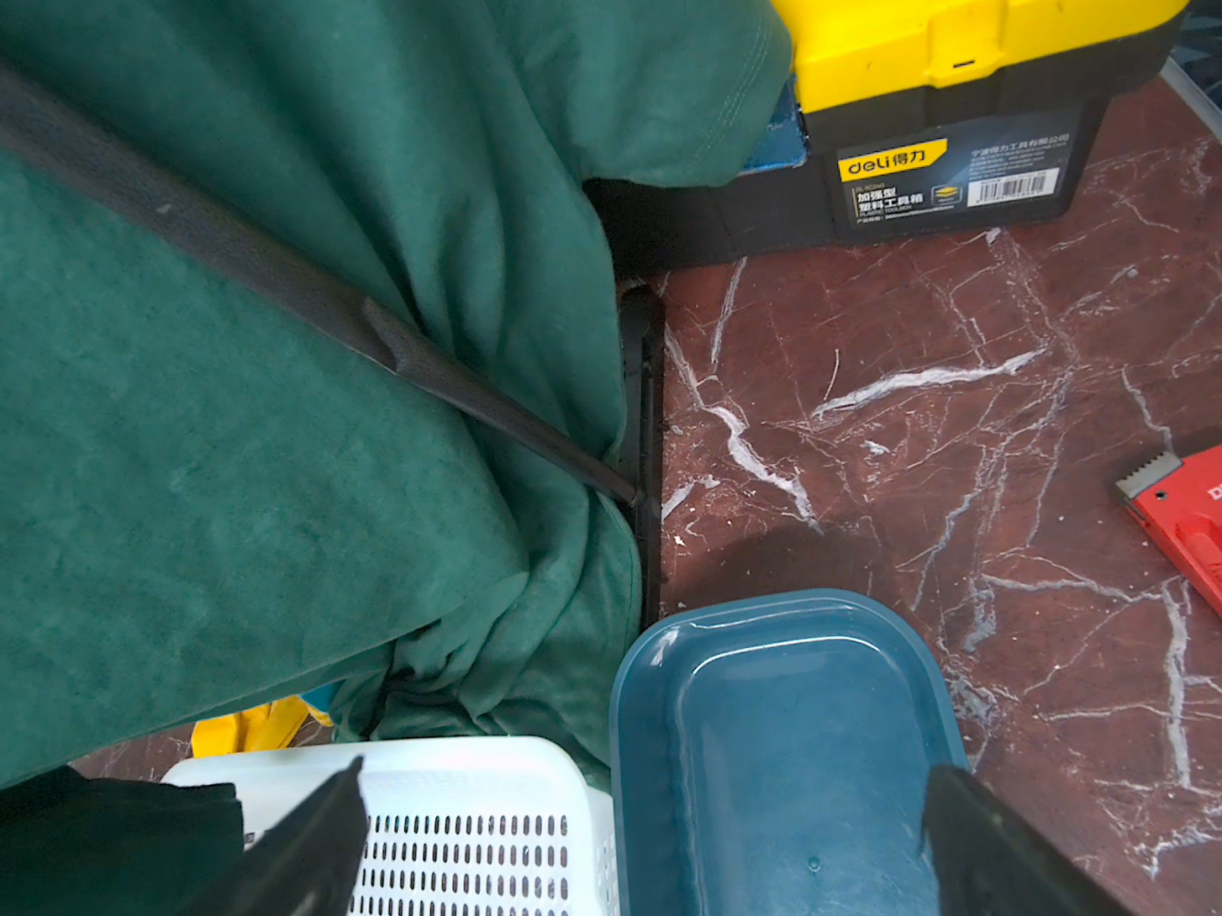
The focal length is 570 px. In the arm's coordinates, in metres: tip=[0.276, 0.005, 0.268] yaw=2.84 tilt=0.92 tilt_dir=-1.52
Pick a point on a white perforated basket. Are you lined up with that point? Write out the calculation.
White perforated basket: pixel (485, 891)
Where the gripper would land if lowered vertically: (836, 744)
Error right in the picture ~ -0.212 m
Error up in the picture ~ -0.080 m
Picture right, in the arm's axes = (cos(yaw), sin(yaw)) = (cos(2.84), sin(2.84)) = (-0.955, 0.297)
Picture up, in the arm's axes = (-sin(yaw), cos(yaw)) = (-0.297, -0.955)
Move = error right * picture right + error up * picture up = -0.212 * (-0.955, 0.297) + (-0.080) * (-0.297, -0.955) = (0.226, 0.013) m
Target = tip + move = (0.276, 0.005) + (0.226, 0.013) = (0.502, 0.018) m
Distance to move = sqrt(0.226**2 + 0.013**2) = 0.226 m
Lined up (within 0.02 m)? 0.226 >= 0.02, so no
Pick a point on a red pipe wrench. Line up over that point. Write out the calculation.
Red pipe wrench: pixel (1203, 502)
Where the gripper would land if lowered vertically: (836, 744)
Error right in the picture ~ 0.176 m
Error up in the picture ~ 0.099 m
Picture right, in the arm's axes = (cos(yaw), sin(yaw)) = (cos(2.84), sin(2.84)) = (-0.955, 0.297)
Picture up, in the arm's axes = (-sin(yaw), cos(yaw)) = (-0.297, -0.955)
Move = error right * picture right + error up * picture up = 0.176 * (-0.955, 0.297) + 0.099 * (-0.297, -0.955) = (-0.197, -0.042) m
Target = tip + move = (0.276, 0.005) + (-0.197, -0.042) = (0.079, -0.037) m
Distance to move = sqrt((-0.197)**2 + (-0.042)**2) = 0.201 m
Lined up before the move (within 0.02 m)? 0.201 >= 0.02, so no
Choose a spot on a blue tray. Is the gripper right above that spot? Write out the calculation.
Blue tray: pixel (782, 712)
Where the gripper would land if lowered vertically: (836, 744)
Error right in the picture ~ -0.027 m
Error up in the picture ~ 0.015 m
Picture right, in the arm's axes = (cos(yaw), sin(yaw)) = (cos(2.84), sin(2.84)) = (-0.955, 0.297)
Picture up, in the arm's axes = (-sin(yaw), cos(yaw)) = (-0.297, -0.955)
Move = error right * picture right + error up * picture up = -0.027 * (-0.955, 0.297) + 0.015 * (-0.297, -0.955) = (0.021, -0.022) m
Target = tip + move = (0.276, 0.005) + (0.021, -0.022) = (0.297, -0.017) m
Distance to move = sqrt(0.021**2 + (-0.022)**2) = 0.030 m
Lined up (within 0.02 m)? 0.030 >= 0.02, so no
